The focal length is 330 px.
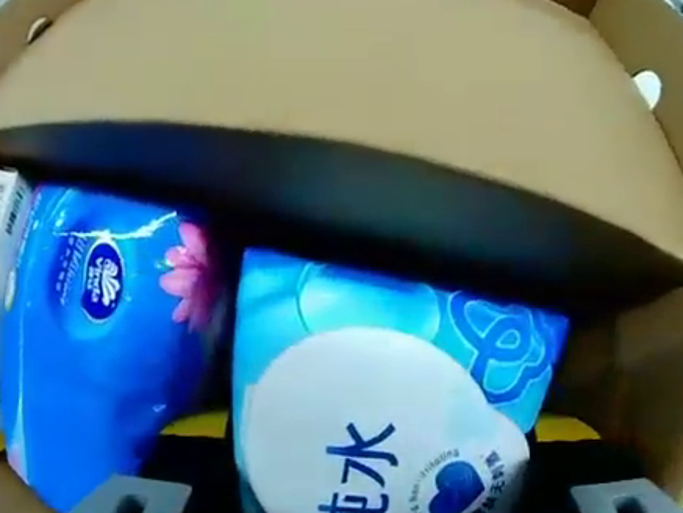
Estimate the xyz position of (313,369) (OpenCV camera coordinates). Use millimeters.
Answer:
(-7, 25, 71)

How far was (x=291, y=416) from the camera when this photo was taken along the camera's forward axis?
0.225 ft

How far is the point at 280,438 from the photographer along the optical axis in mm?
68

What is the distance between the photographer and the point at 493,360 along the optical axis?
0.237 feet

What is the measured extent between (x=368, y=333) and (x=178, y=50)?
0.261 ft

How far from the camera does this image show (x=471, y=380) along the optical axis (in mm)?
71

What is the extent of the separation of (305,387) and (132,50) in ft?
0.316

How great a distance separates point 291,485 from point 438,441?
0.037 meters

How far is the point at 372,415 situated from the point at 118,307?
0.227 feet

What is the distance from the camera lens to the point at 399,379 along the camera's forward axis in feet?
0.230

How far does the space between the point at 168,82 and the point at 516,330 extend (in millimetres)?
99

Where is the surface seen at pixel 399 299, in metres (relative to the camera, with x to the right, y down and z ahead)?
(0.014, 0.010, 0.077)

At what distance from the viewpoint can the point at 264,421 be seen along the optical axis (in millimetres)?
69

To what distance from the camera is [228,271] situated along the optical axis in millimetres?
96

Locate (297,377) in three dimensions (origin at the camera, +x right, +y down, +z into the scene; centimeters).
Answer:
(-1.0, 2.7, 7.1)

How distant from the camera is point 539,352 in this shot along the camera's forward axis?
0.238ft

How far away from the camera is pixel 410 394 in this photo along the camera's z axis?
69 mm
